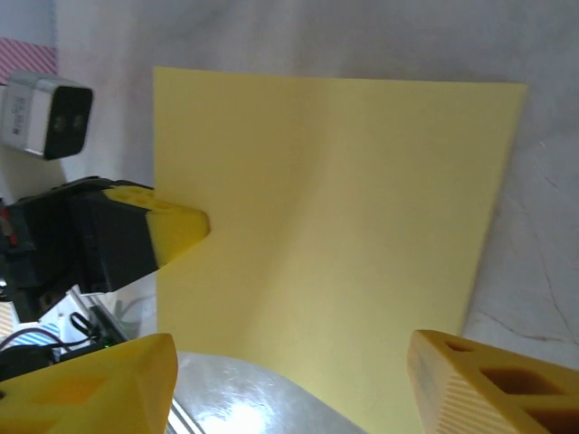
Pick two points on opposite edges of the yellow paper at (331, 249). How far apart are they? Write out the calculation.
Physical size: about 19.3 cm
Opposite edges: (324, 401), (339, 79)
Size in the image = sqrt((339 - 324)^2 + (401 - 79)^2) = 322 px
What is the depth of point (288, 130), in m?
0.21
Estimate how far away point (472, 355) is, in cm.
7.4
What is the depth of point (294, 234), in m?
0.23
